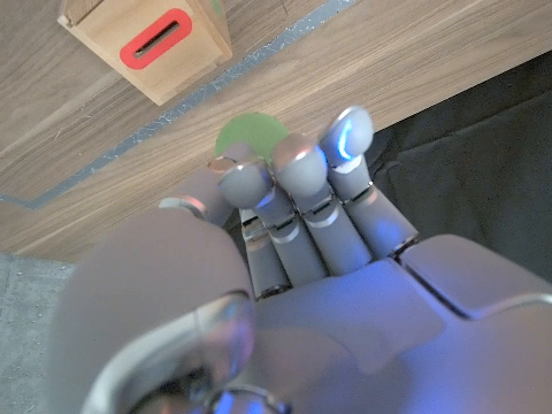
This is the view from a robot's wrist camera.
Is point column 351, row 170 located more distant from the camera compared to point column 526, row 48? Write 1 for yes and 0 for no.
0
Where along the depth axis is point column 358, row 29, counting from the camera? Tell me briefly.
Approximately 13.0 inches.
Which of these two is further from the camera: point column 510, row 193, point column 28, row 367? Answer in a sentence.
Point column 28, row 367 is more distant.
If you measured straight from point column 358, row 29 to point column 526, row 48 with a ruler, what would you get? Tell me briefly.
Approximately 12.5 inches.
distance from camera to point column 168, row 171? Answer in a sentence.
The camera is 18.6 inches from point column 168, row 171.
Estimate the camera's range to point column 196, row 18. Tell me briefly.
Roughly 7.9 inches.
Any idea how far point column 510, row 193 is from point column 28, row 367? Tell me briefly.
approx 38.3 inches
